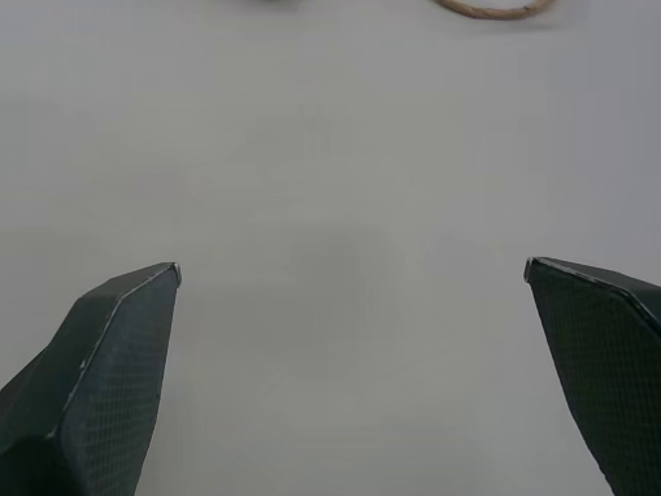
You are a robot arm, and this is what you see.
Operator: Find the depth of the point at column 152, row 390. Measure in inches. Answer in a sentence.
Robot: It's roughly 3.1 inches from the lens.
Operator: For this image, determine the depth of the point at column 626, row 440. Measure in inches. Answer in a sentence.
Robot: The camera is 3.0 inches from the point at column 626, row 440.
Operator: depth from camera for the point at column 634, row 421
Measure in inches. Tell me briefly.
Robot: Roughly 2.9 inches from the viewpoint.
Operator: camera to the point at column 35, row 387 distance pls
Measure in inches. Tell me briefly.
Robot: 2.3 inches.
Operator: Let me know the depth of the point at column 626, row 392. Measure in inches. Tell me briefly.
Robot: 3.0 inches or so.
